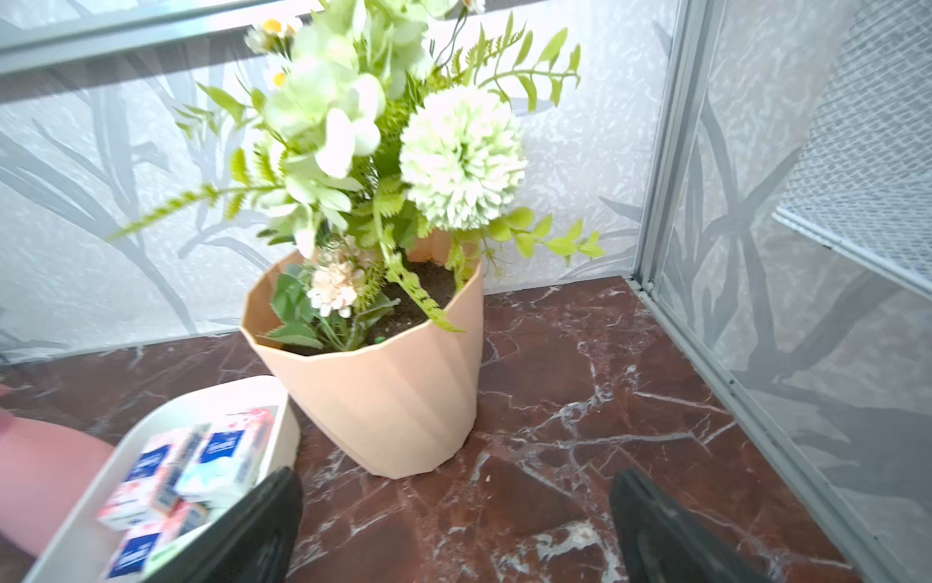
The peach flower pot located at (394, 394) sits 14.2 cm from the gripper's fingertips.
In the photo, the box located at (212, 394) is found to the left of the gripper.
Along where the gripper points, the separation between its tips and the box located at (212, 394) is 21.6 cm.
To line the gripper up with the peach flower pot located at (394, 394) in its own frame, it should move 4.4 cm to the left and 7.4 cm down.
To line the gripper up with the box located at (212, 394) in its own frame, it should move 27.5 cm to the left and 17.2 cm down.
